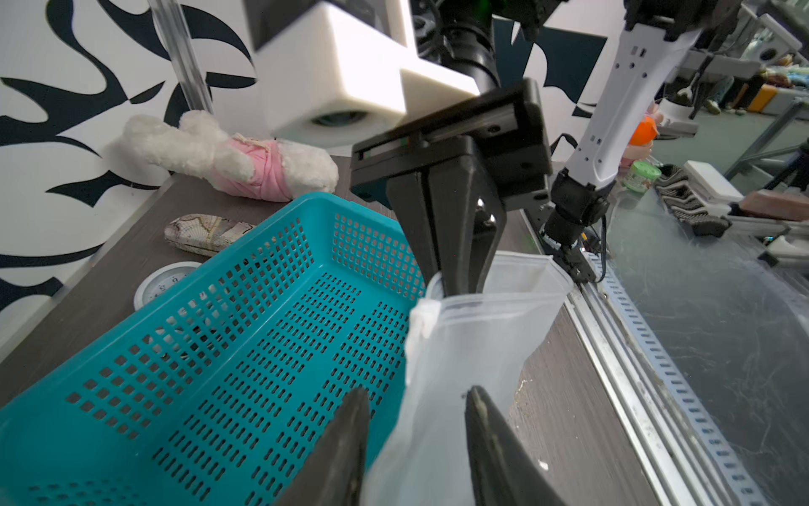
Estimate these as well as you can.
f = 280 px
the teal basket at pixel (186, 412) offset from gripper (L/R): 23 cm left.
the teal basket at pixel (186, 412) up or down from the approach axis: Down.
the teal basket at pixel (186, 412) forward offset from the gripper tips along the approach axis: 12 cm.
